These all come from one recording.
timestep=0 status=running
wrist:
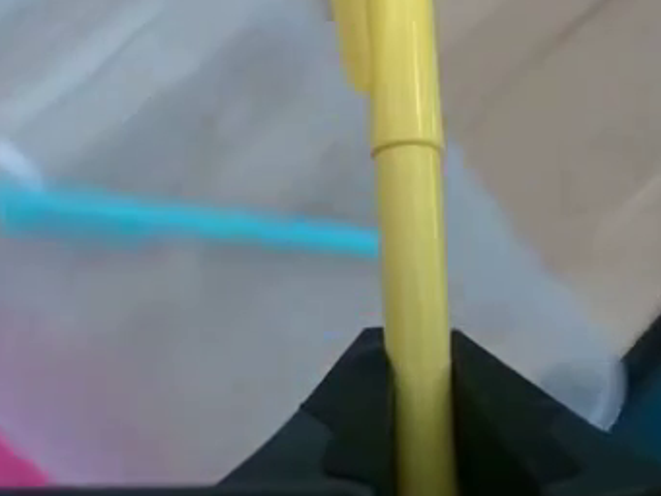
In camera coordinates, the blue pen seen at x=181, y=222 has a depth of 0.19 m.
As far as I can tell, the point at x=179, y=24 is 0.19 m from the camera.
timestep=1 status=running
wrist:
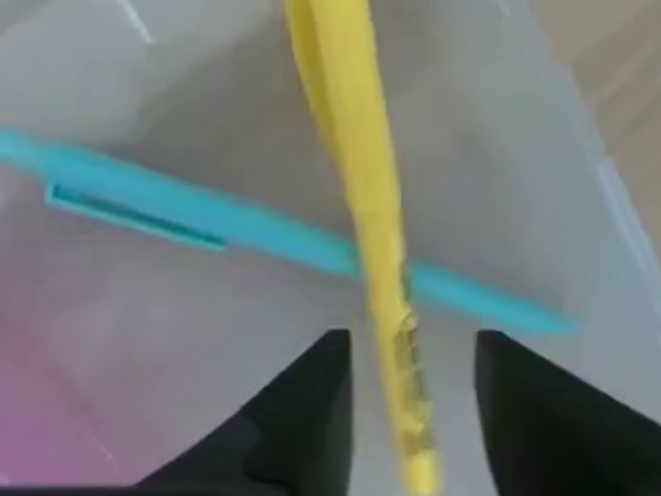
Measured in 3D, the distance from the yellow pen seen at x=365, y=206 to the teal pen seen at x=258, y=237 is 0.03 m.
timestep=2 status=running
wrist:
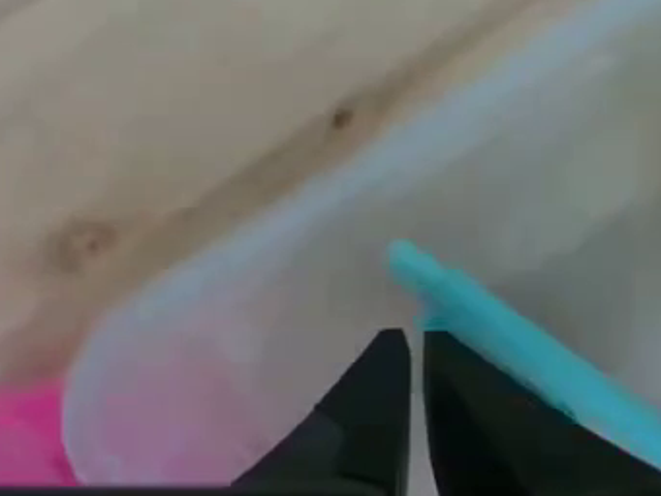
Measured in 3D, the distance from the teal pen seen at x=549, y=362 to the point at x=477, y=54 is 0.06 m.
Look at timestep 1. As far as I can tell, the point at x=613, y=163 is 0.16 m from the camera.
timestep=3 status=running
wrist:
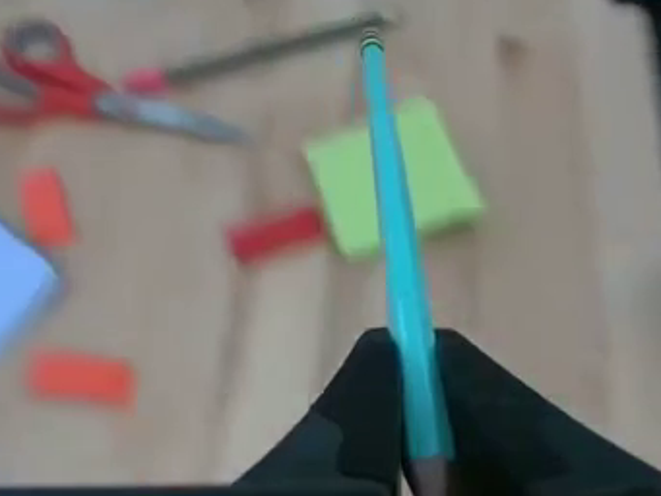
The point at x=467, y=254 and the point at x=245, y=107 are 0.16 m apart.
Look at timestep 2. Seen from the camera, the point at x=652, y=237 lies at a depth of 0.12 m.
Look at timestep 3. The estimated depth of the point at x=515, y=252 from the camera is 0.33 m.
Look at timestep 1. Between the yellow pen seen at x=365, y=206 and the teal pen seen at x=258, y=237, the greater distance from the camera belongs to the teal pen.
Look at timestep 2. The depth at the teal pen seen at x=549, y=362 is 0.12 m.
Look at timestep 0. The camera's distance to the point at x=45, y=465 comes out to 0.18 m.
